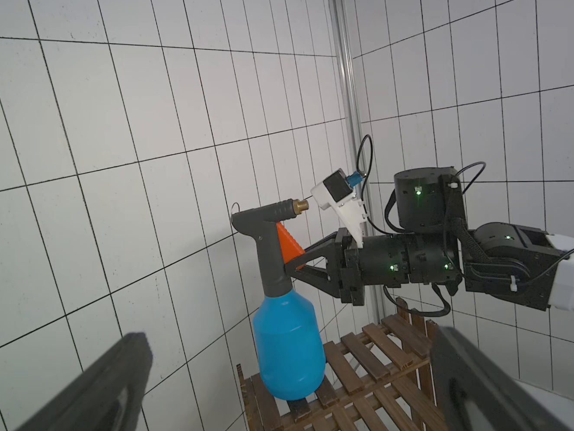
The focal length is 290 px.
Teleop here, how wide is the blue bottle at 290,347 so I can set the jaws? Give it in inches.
approx. 3 inches
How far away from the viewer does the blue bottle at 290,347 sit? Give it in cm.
approx. 37 centimeters
